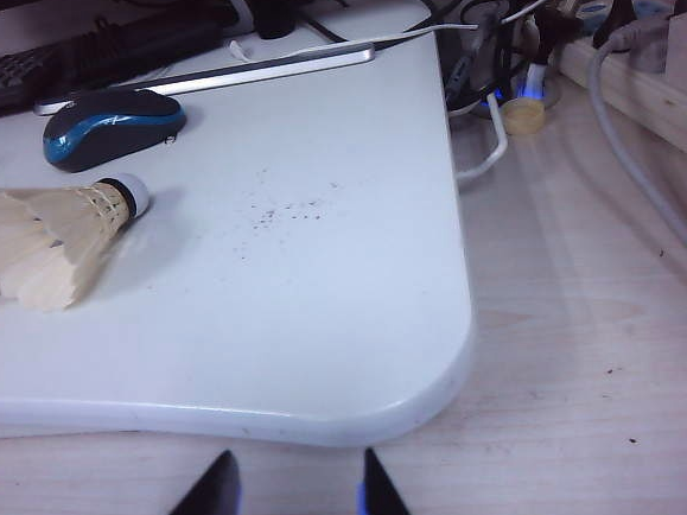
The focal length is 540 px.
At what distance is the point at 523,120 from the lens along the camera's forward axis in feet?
1.311

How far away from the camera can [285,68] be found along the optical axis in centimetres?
43.1

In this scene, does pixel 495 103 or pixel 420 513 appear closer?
pixel 420 513

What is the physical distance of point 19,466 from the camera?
0.271 m

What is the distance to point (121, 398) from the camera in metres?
0.213

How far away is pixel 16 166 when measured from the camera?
411 mm

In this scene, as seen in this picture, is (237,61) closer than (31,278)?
No

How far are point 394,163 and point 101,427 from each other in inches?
7.48

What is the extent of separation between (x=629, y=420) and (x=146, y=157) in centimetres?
32.4

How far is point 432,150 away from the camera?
0.297m

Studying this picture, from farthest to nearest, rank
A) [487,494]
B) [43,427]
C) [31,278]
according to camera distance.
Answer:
1. [31,278]
2. [43,427]
3. [487,494]

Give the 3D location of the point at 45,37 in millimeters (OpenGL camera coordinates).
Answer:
(-323, 239, -588)

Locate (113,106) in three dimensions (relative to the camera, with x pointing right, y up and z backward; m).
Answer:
(-0.157, 0.103, -0.370)

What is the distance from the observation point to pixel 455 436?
232 mm

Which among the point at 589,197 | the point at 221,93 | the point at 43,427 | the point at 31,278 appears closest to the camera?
the point at 43,427

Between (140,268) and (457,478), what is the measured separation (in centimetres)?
17.8

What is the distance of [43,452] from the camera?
27.5 centimetres

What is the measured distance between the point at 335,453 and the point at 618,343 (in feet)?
0.454

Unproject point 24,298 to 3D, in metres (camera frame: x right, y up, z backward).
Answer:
(-0.157, -0.020, -0.270)

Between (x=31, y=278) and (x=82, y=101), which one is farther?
(x=82, y=101)

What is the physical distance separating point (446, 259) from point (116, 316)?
15.2 cm

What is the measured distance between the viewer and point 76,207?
267mm

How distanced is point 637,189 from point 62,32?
0.581m
